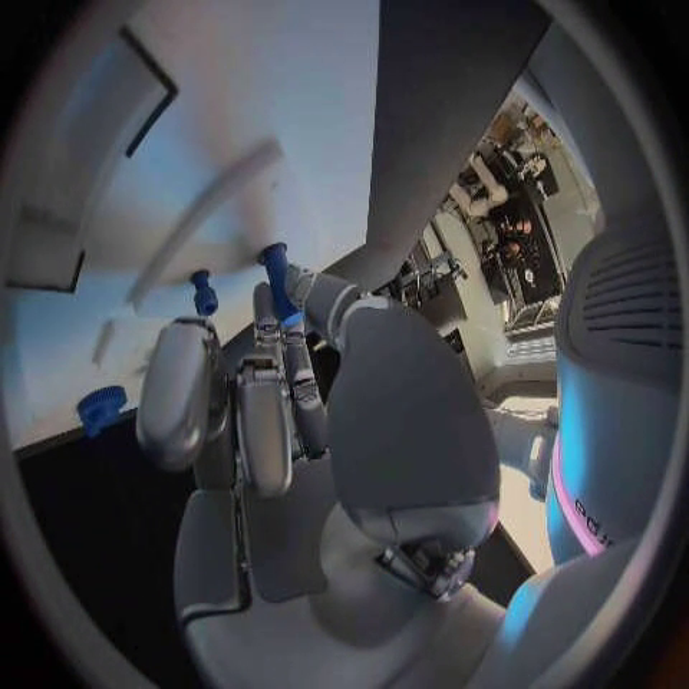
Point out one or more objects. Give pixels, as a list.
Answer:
- blue peg [277,283]

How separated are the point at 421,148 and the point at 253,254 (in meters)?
0.14

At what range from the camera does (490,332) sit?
2.67 meters

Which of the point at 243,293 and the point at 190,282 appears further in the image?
the point at 243,293

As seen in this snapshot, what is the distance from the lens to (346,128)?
0.239 feet

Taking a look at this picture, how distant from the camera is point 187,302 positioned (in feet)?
0.35

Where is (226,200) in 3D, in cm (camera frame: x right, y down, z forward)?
(-5.2, -5.2, 7.0)

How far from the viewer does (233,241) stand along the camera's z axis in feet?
0.31

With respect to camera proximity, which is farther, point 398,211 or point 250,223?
point 398,211

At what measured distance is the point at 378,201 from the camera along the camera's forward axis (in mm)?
153

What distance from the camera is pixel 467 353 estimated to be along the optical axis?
2.76m

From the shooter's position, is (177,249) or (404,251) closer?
(177,249)

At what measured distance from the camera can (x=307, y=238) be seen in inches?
5.69

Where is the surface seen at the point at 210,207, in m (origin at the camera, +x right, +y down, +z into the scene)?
(-0.058, -0.049, 0.067)

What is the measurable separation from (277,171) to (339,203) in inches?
2.38

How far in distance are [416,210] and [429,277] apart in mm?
1347

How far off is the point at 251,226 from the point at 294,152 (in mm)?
41

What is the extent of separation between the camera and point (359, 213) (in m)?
0.15
